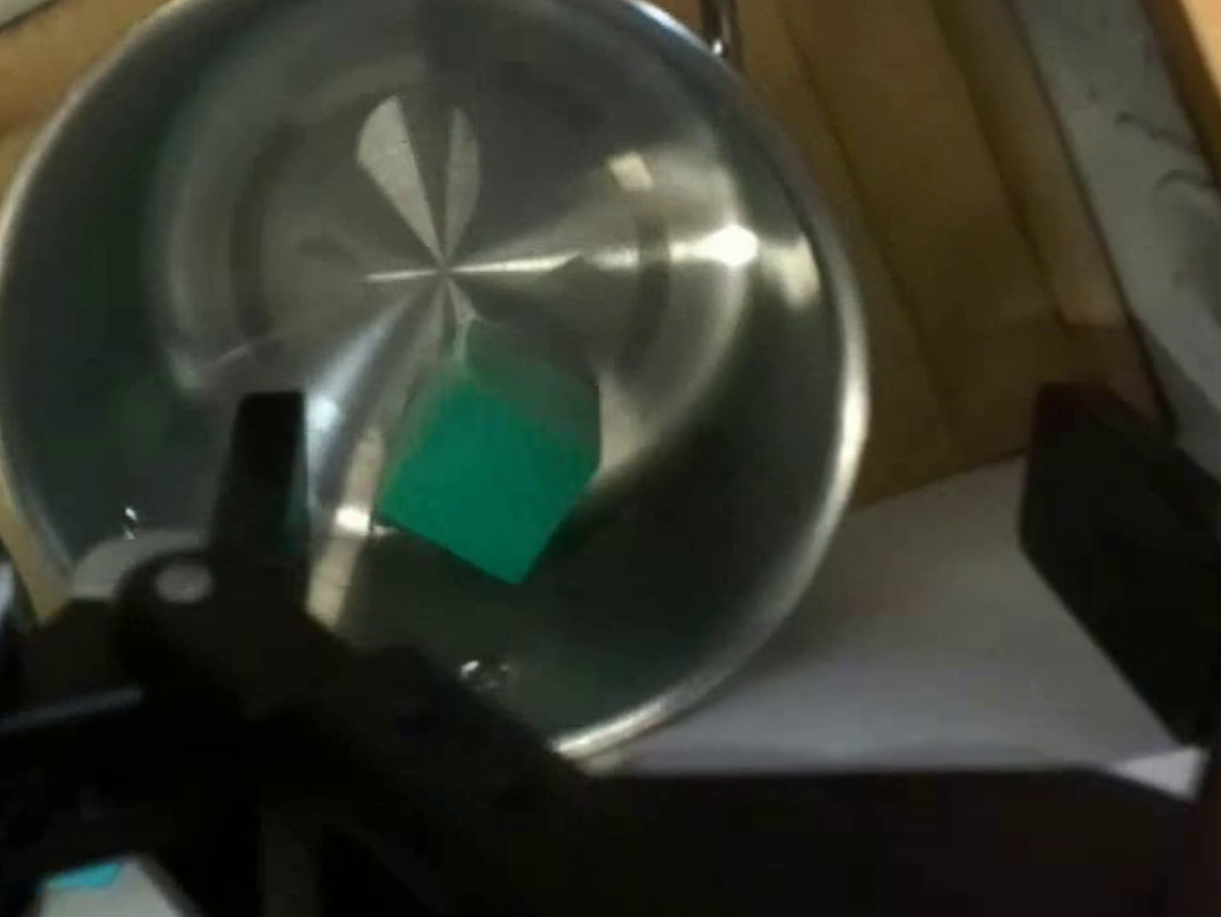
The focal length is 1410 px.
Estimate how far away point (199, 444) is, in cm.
25.5
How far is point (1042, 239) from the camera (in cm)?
23.3
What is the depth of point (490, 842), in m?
0.084
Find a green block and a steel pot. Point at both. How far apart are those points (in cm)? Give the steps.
Green block: at (492, 455), depth: about 23.5 cm
Steel pot: at (251, 158), depth: about 24.5 cm
Offset in the image plane: about 6.5 cm
Depth offset = 24.5 - 23.5 = 1.0 cm
Distance = sqrt(offset in the image plane^2 + depth offset^2) = sqrt(6.5^2 + 1.0^2) = 6.6 cm
